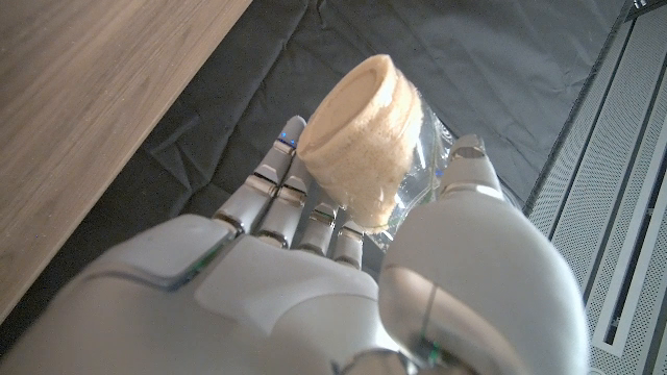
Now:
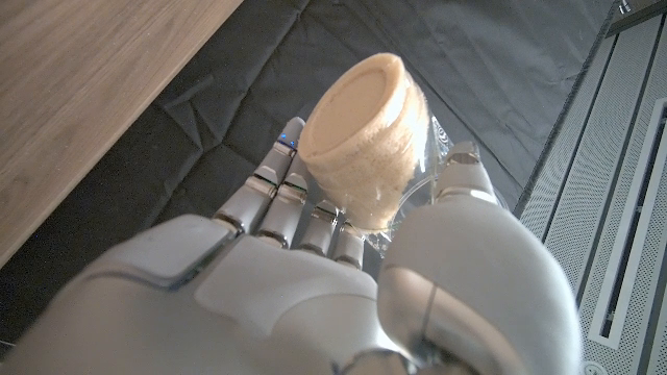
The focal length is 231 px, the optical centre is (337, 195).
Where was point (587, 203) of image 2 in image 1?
[595, 204]
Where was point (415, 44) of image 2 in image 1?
[408, 63]
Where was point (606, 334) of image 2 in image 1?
[610, 342]
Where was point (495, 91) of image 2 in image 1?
[495, 104]
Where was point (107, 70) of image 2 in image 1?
[84, 141]
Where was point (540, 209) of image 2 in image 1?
[546, 210]
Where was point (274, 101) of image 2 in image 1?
[262, 136]
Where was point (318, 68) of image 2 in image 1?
[306, 97]
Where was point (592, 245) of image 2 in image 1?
[599, 248]
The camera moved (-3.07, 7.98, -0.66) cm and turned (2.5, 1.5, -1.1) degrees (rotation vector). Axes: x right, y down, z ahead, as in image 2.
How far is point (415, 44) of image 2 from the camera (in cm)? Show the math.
In image 1: (408, 63)
Lens distortion: small, but non-square pixels can throw off triangulation
Depth ~ 55.5 cm
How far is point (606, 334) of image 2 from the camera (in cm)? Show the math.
In image 1: (610, 342)
Lens distortion: small, but non-square pixels can throw off triangulation
Depth ~ 90.3 cm
